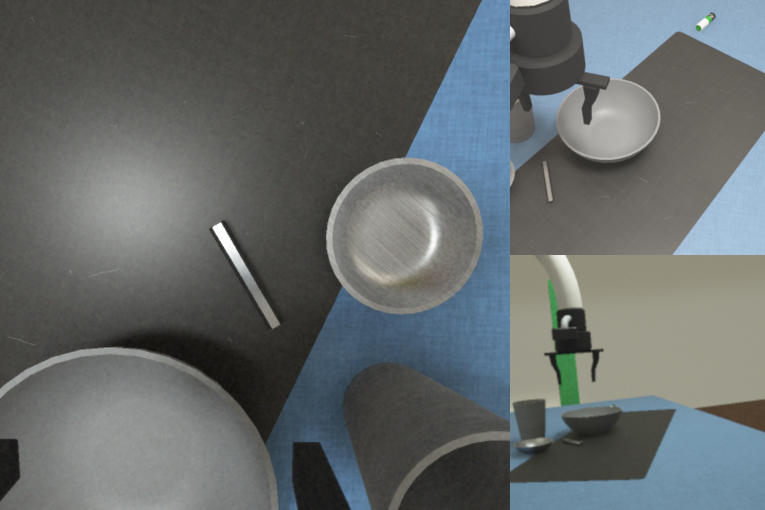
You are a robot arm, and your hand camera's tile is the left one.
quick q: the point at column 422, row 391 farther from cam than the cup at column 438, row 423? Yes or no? Yes
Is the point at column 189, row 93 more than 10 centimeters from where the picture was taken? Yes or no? Yes
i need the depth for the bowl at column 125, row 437 I'd estimate 21.7 centimeters.
